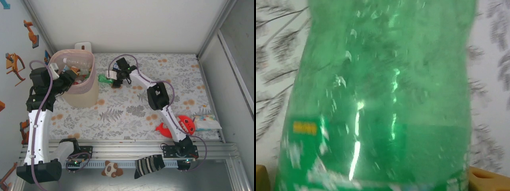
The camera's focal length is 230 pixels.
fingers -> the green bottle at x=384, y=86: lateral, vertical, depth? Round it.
right: 1 cm, up: 4 cm, back: 1 cm
